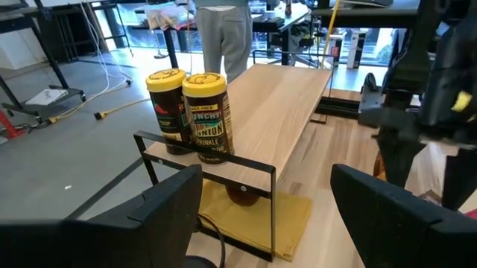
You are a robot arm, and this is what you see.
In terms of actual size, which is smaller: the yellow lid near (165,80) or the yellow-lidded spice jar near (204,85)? The yellow lid
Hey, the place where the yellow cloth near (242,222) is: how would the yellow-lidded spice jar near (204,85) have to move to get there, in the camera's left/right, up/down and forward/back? Right by 4.1 cm; down by 19.6 cm; forward by 15.0 cm
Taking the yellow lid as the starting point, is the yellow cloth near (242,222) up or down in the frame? Down
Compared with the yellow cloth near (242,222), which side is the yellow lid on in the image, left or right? Left
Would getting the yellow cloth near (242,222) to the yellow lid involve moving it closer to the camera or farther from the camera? Closer
